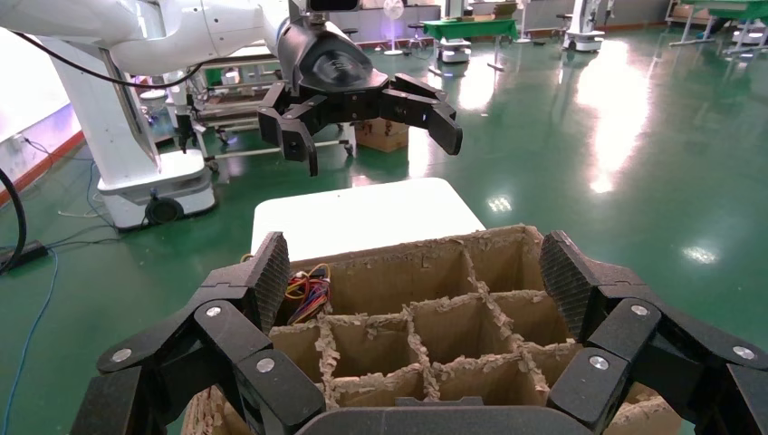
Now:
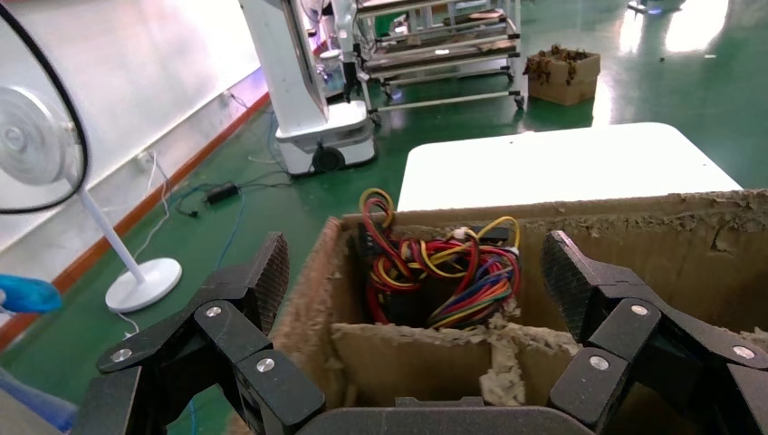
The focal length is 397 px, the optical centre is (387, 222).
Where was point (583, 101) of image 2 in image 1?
[400, 148]
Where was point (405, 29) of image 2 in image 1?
[236, 75]
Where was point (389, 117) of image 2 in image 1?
[227, 164]
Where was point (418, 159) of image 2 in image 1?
[267, 210]
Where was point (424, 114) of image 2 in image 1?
[262, 160]
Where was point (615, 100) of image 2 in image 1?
[424, 147]
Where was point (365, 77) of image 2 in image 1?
[201, 129]
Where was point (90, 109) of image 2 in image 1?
out of view
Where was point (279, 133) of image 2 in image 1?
[102, 185]
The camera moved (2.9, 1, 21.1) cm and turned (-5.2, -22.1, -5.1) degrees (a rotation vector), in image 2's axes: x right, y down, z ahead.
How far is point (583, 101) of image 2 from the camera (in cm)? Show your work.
In image 1: (400, 148)
Lens distortion: small
Without the rotation = (400, 148) rotated by (5.2, 22.1, 5.1) degrees = (575, 109)
Parallax in x = 575 - 583 = -8 px, too small to triangulate
Estimated depth ≈ 275.5 cm
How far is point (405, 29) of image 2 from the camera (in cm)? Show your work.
In image 1: (236, 75)
Lens distortion: small
Without the rotation = (236, 75) rotated by (5.2, 22.1, 5.1) degrees = (408, 37)
Parallax in y = 37 - 29 = 8 px, too small to triangulate
Estimated depth ≈ 366.0 cm
